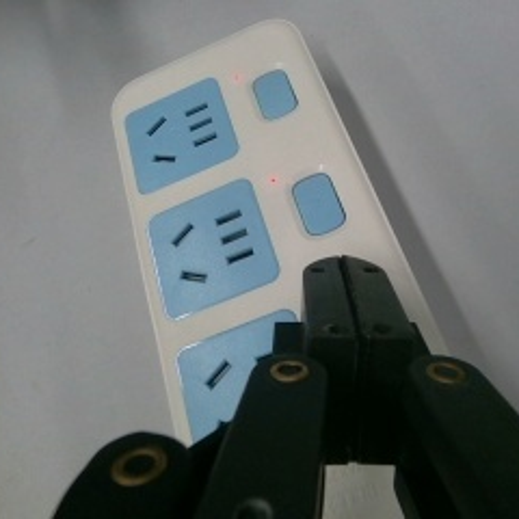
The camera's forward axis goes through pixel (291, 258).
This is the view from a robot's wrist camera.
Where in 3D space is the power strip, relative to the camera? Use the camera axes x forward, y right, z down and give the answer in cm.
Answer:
(13.5, -1.1, -1.8)
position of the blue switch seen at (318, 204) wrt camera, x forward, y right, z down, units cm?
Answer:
(13.0, 0.8, -1.5)
